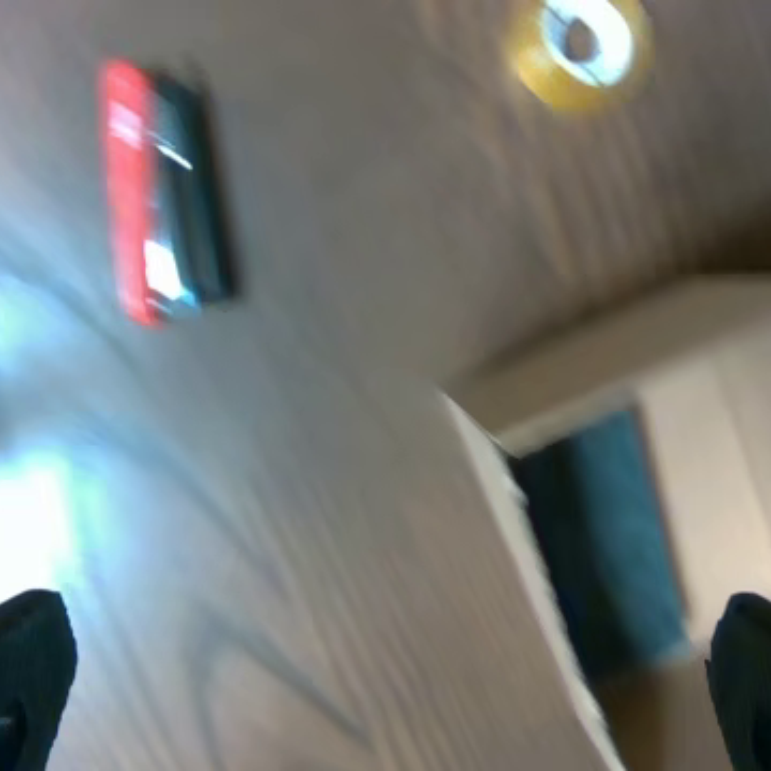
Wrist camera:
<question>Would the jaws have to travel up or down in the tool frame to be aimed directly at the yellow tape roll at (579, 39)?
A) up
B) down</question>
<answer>A</answer>
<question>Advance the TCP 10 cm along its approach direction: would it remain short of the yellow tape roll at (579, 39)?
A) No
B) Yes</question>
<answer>B</answer>
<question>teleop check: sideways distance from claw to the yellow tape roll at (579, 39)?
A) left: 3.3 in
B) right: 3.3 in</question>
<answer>B</answer>
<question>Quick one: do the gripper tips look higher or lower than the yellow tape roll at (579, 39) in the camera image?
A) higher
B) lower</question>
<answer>B</answer>
